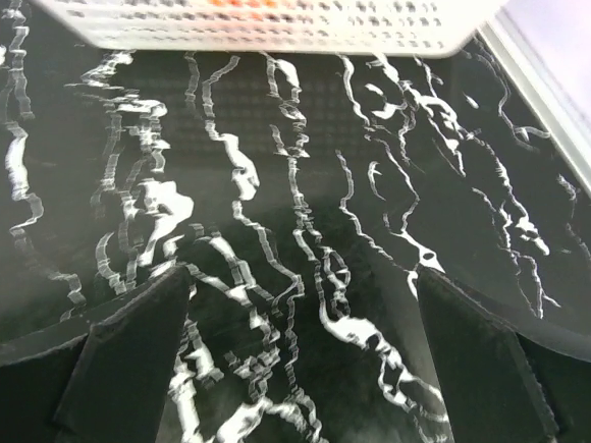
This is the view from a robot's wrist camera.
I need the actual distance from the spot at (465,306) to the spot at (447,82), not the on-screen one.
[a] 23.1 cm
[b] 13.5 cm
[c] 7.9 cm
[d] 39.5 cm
a

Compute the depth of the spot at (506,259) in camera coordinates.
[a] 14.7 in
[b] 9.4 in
b

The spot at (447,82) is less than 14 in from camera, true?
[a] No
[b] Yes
b

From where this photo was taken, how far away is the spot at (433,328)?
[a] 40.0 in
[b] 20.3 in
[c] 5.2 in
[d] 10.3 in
c

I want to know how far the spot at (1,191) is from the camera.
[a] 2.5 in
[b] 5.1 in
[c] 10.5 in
c

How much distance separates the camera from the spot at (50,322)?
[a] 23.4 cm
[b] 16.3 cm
a

